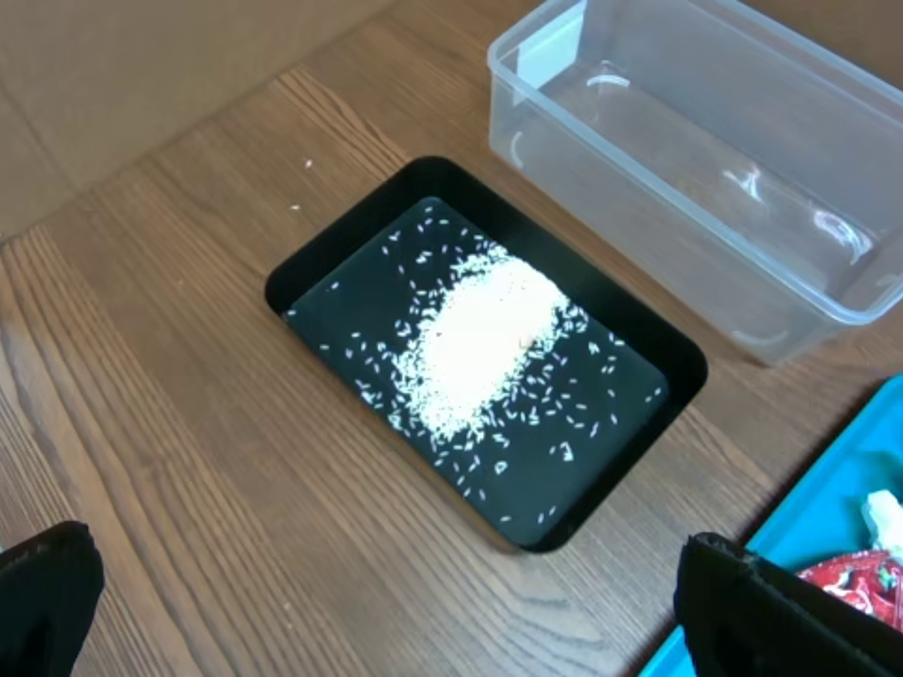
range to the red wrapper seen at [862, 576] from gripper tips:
40 cm
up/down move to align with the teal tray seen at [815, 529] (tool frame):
Down: 21 cm
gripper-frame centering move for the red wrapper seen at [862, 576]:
Right: 28 cm / down: 21 cm
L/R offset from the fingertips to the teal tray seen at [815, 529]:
Right: 27 cm
